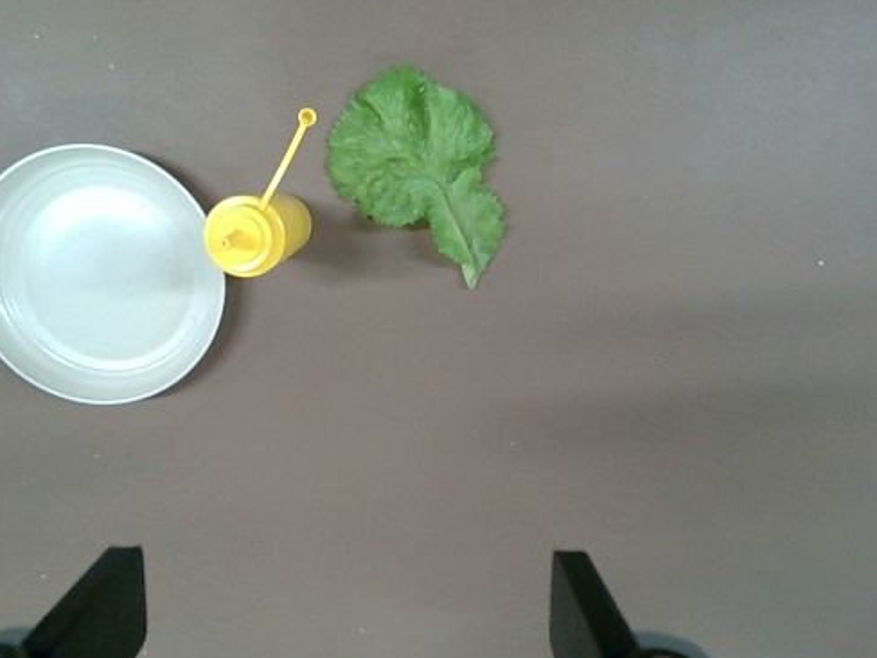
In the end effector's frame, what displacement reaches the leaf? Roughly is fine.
right: 2 cm, up: 14 cm and forward: 37 cm
